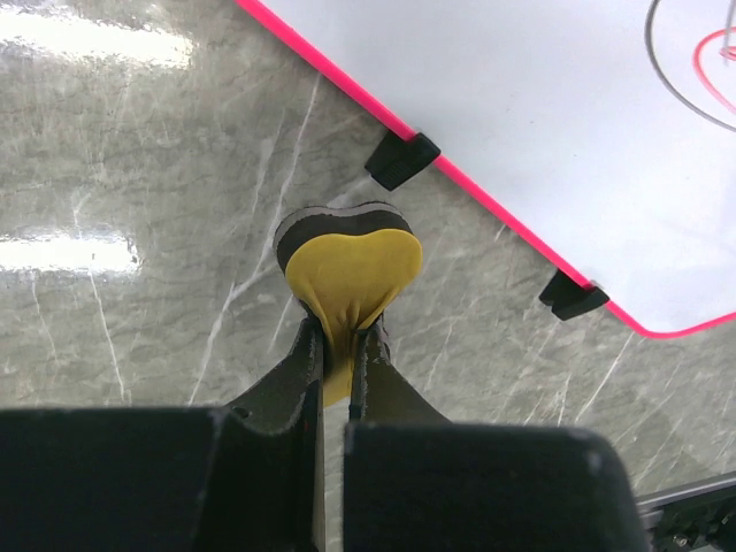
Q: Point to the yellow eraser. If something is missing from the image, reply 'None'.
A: (350, 270)
